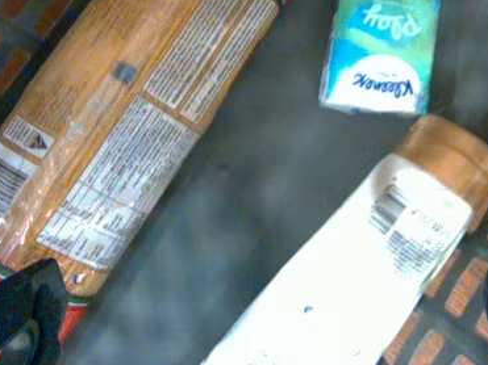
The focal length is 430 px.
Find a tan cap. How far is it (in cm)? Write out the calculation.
Pixel: (441, 147)
Edges: (438, 179), (470, 134)
Span in the image = √((470 - 438)² + (179 - 134)²) = 55 px
Physical span ≈ 2.6 cm
Distance from the camera = focal length · physical span / span in the image = 430 · 2.6 / 55 = 20.3 cm
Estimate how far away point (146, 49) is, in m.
0.21
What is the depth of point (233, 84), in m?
0.25
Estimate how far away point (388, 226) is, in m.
0.20
